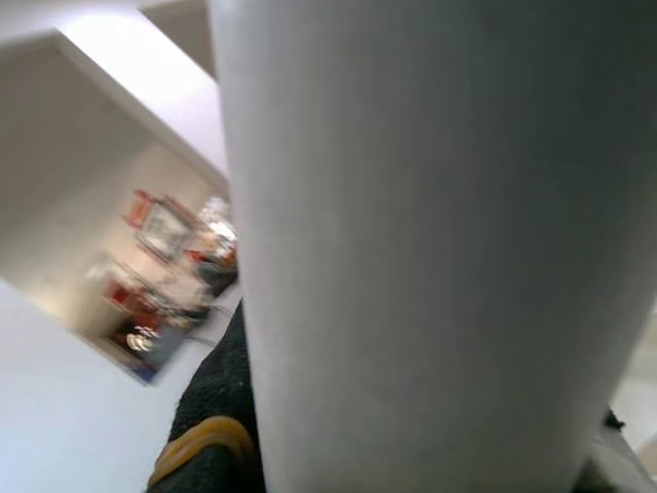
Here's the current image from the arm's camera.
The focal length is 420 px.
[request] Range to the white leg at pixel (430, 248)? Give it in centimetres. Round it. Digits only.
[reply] 5
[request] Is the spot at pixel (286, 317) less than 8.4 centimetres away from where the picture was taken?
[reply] Yes
